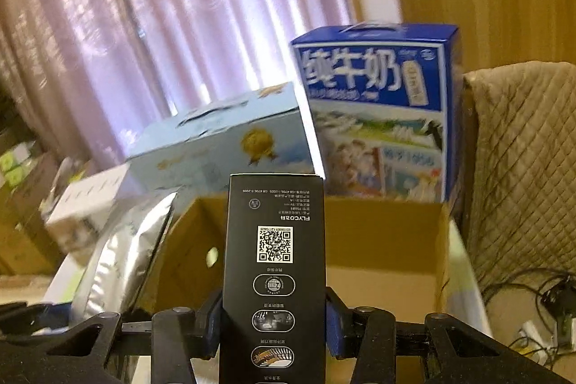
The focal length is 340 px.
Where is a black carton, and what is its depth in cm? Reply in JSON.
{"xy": [274, 267], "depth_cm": 12.1}
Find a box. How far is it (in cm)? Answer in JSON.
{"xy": [381, 87], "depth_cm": 39.8}
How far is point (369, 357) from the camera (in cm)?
7.0
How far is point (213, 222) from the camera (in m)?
0.499
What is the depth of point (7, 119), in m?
1.460
